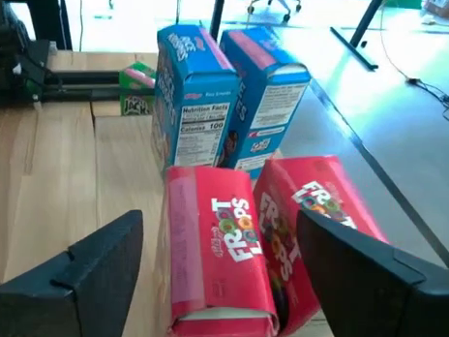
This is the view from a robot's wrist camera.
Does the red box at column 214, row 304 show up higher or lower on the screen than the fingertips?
Lower
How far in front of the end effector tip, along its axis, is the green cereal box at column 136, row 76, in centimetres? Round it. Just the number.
37
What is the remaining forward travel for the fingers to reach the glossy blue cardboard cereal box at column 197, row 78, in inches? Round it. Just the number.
4
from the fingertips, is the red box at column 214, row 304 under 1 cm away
Nope
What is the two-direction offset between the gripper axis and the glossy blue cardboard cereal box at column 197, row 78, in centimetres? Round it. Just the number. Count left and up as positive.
(1, 4)
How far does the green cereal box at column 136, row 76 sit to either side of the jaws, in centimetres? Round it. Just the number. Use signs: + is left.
9
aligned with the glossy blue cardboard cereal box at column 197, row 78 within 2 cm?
Nope
